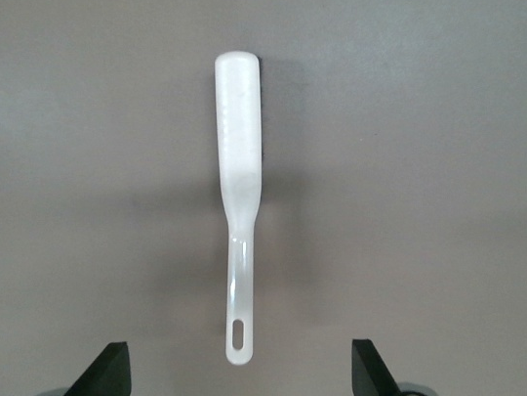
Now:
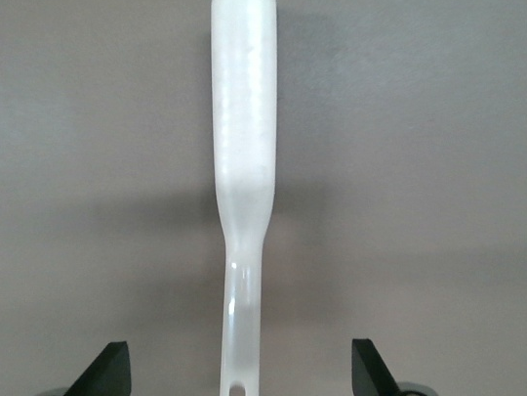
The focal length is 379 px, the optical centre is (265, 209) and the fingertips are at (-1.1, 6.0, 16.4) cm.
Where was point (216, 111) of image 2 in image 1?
[219, 135]
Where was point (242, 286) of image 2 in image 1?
[240, 253]
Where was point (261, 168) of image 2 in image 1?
[251, 174]
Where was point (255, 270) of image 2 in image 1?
[249, 242]
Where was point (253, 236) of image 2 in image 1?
[247, 220]
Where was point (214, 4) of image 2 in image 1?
[216, 64]
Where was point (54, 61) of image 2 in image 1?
[101, 95]
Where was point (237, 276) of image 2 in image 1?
[237, 246]
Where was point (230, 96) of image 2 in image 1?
[229, 126]
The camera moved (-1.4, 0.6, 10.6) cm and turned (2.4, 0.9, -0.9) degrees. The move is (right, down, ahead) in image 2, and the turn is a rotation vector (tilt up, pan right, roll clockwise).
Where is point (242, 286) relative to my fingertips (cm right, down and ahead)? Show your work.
Same point in image 1: (240, 253)
Lens distortion: small
Without the rotation = (240, 253) rotated by (-2.4, -0.9, 0.9) degrees = (233, 269)
Disparity in y = 269 - 286 = -17 px
Pixels from centre = 269 - 209 = 60 px
Depth = (focal length * move down - pixels from centre * move ahead) / disparity = (379 * 0.6 - 60 * 10.6) / (-17) = (227.4 - 636) / (-17) = -408.6 / (-17) = 24.0 cm
Right of the camera = (x - centre x) * depth / focal length = (242 - 265) * 24.0 / 379 = -1.5 cm
Down from the camera = (y - centre y) * depth / focal length = (286 - 209) * 24.0 / 379 = 4.9 cm
Offset = (right, down, depth) - fingertips = (-1.5, 4.9, 24.0) - (-1.1, 6.0, 16.4) = (-0.4, -1.1, 7.6) cm
Between the fingers? no
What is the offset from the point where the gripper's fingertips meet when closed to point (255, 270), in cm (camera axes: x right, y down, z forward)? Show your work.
Same point in image 1: (249, 242)
Lens distortion: small, but there's too little parallax to triangulate reliably
Depth by eye ≈ 25.2 cm
Right of the camera = (x - centre x) * depth / focal length = (255 - 265) * 25.2 / 379 = -0.7 cm
Down from the camera = (y - centre y) * depth / focal length = (270 - 209) * 25.2 / 379 = 4.1 cm
Offset = (right, down, depth) - fingertips = (-0.7, 4.1, 25.2) - (-1.1, 6.0, 16.4) = (0.4, -1.9, 8.8) cm
Between the fingers? no
